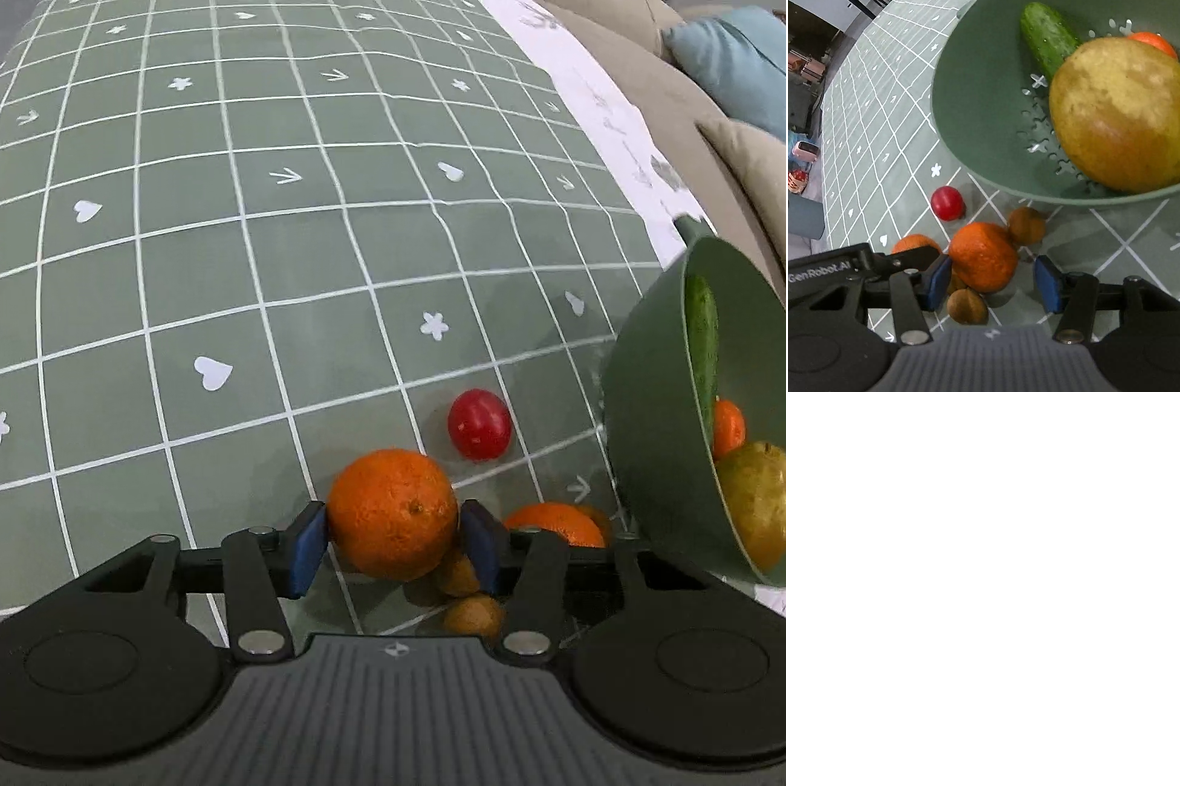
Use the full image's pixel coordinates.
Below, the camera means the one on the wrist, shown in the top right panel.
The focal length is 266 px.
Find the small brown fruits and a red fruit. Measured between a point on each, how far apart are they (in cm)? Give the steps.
Small brown fruits: at (967, 305), depth ≈ 16.7 cm
Red fruit: at (947, 203), depth ≈ 20.2 cm
Difference across the image ≈ 7.0 cm
Depth difference = 20.2 - 16.7 = 3.5 cm
Distance = √(difference across the image² + depth difference²) = √(7.0² + 3.5²) = 7.8 cm
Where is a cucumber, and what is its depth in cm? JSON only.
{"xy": [1047, 38], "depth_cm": 14.9}
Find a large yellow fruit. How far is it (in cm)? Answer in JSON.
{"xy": [1124, 111], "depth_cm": 7.2}
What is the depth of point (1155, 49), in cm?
7.0
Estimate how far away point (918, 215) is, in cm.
24.7
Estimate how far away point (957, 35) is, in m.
0.160
